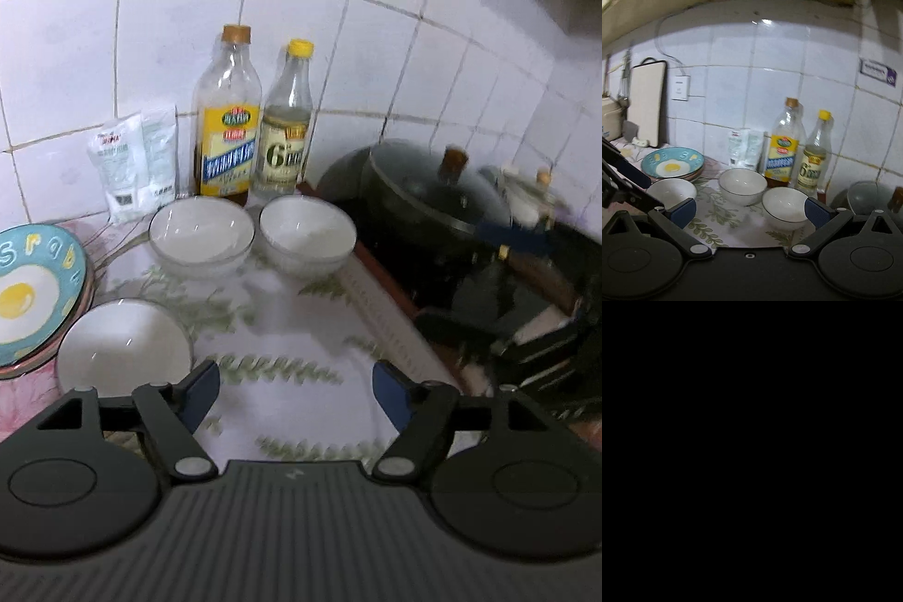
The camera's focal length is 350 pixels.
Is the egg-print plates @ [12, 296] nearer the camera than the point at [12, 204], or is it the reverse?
The egg-print plates @ [12, 296]
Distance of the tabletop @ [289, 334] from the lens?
~37.1 centimeters
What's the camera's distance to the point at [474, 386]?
~37.3 centimeters
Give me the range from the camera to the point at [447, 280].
~49.0 centimeters
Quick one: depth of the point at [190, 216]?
~39.5 centimeters
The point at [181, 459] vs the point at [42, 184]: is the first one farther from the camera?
No
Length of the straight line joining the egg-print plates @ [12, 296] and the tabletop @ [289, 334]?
~32.1 centimeters
